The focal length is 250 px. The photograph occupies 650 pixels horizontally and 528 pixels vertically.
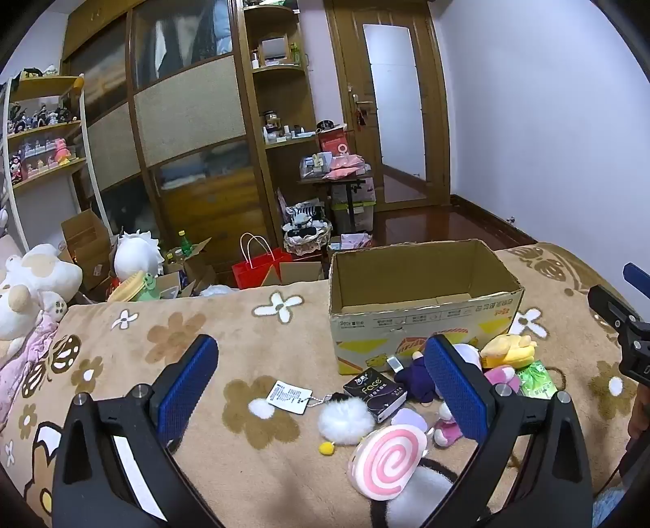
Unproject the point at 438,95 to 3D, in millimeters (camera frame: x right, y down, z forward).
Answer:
(973, -1418, 1567)

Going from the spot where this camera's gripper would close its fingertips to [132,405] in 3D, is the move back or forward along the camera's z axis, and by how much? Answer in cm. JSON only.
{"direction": "back", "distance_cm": 7.8}

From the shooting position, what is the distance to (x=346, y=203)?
1.547 m

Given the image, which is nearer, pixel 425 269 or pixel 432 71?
pixel 425 269

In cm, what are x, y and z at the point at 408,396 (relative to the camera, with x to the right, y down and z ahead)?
(10.2, 15.5, 25.6)

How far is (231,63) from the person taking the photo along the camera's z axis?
91.0 centimetres

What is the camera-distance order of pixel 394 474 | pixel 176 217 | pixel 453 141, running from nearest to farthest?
1. pixel 394 474
2. pixel 176 217
3. pixel 453 141

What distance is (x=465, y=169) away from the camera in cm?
175.1

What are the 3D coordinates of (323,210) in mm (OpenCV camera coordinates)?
(13, -348, 1564)

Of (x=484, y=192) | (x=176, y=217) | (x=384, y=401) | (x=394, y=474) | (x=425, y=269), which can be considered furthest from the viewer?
(x=484, y=192)

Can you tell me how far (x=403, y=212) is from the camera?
2039 mm

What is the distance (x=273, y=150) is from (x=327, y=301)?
48.42 inches

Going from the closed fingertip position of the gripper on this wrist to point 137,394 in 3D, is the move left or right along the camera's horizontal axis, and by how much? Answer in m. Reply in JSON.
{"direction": "left", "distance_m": 0.061}

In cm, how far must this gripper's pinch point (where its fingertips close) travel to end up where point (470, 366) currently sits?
7.8

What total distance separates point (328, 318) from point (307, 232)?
94.3cm

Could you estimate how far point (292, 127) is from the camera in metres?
1.343

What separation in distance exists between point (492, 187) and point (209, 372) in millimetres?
2006

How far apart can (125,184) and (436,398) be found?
1.785 metres

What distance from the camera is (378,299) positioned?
415 mm

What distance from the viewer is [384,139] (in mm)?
1782

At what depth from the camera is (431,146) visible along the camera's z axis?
5.897 feet

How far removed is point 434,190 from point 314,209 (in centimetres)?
123.4

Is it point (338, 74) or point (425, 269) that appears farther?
point (338, 74)

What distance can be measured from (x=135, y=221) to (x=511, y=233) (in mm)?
2574

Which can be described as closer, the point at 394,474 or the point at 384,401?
the point at 394,474

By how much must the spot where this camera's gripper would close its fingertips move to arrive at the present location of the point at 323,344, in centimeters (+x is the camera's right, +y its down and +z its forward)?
(0.3, 8.4, 23.7)

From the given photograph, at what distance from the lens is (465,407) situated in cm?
6.5
